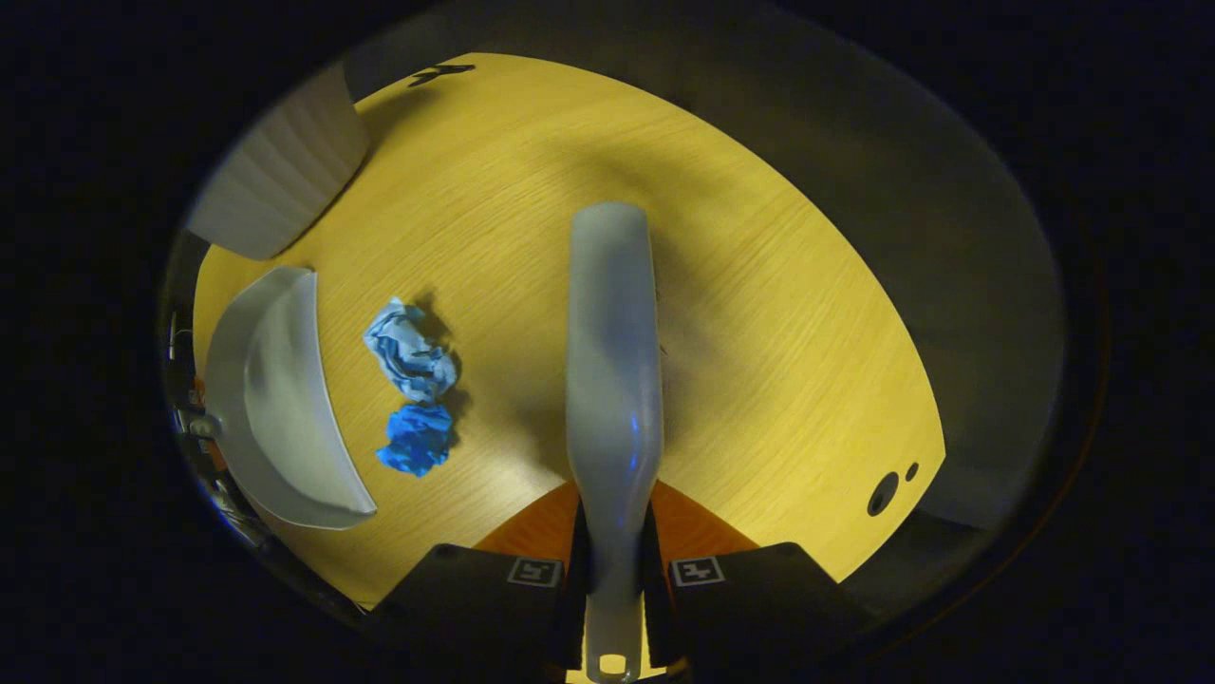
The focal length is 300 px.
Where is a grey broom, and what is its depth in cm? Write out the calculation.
Position in the image: (612, 380)
Opposite edges: (566, 444), (661, 441)
Size in the image = sqrt((661 - 566)^2 + (444 - 441)^2) = 95 px
True size: about 3.3 cm
Depth = focal length * true size / size in the image = 300 * 3.3 / 95 = 10.4 cm
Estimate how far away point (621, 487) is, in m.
0.10
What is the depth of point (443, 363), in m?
0.14
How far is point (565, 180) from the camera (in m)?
0.17
